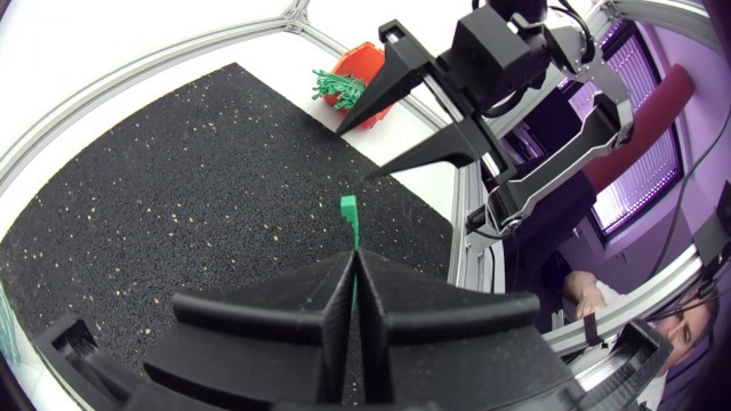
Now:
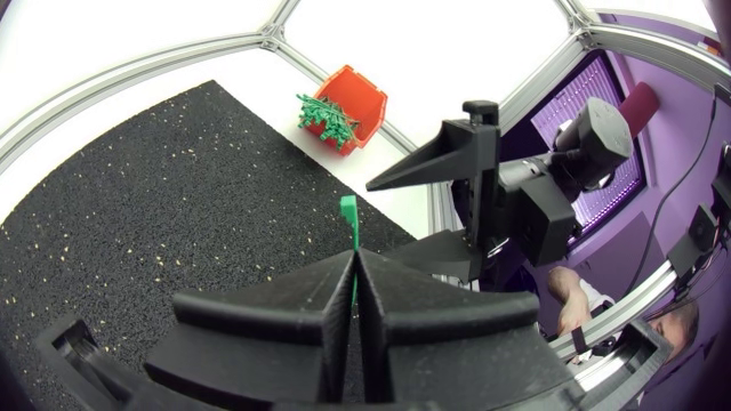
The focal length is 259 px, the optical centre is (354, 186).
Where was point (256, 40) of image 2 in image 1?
[279, 24]
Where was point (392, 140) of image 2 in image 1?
[417, 114]
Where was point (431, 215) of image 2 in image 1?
[456, 186]
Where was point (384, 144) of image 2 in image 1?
[409, 117]
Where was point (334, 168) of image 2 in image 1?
[353, 139]
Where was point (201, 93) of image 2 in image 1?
[223, 74]
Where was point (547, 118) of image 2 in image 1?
[585, 98]
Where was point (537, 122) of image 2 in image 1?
[575, 103]
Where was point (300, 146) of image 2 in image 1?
[319, 119]
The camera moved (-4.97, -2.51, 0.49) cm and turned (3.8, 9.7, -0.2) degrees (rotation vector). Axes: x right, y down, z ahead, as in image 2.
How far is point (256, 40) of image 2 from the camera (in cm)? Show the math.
Match in image 1: (279, 24)
Lens distortion: too large to triangulate
Depth by eye: about 62.5 cm
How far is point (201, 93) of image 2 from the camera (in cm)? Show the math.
Match in image 1: (223, 74)
Lens distortion: too large to triangulate
Depth by eye: about 38.7 cm
